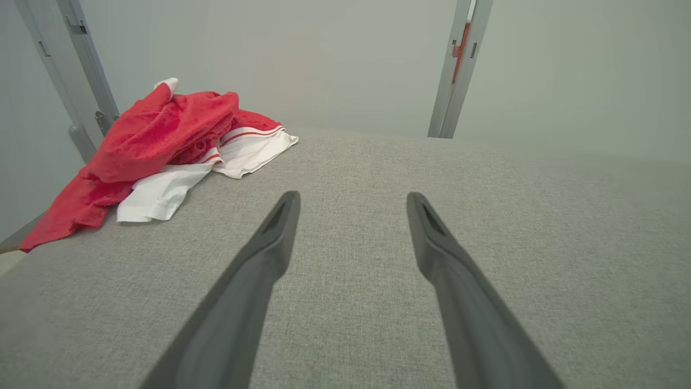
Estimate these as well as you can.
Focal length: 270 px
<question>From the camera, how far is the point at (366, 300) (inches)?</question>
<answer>7.8 inches</answer>
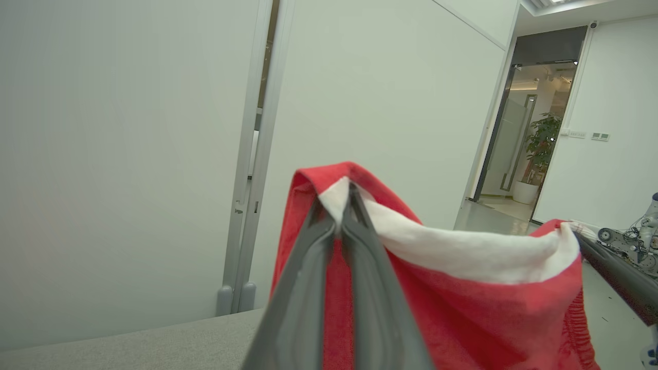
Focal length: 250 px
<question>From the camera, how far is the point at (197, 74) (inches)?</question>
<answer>22.2 inches</answer>
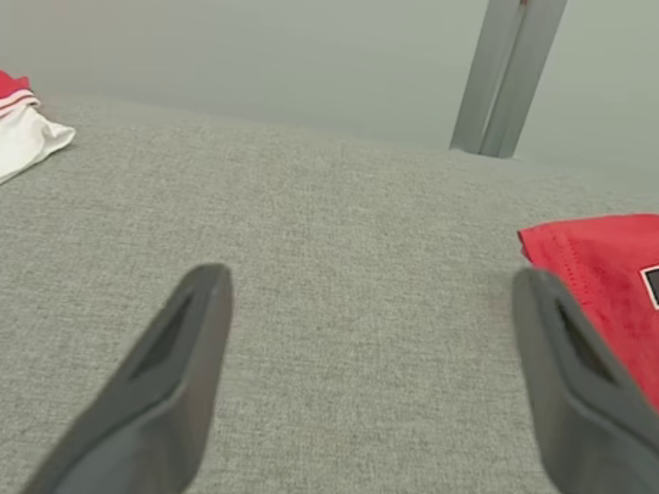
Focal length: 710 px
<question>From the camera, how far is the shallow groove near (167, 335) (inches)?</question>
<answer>3.6 inches</answer>
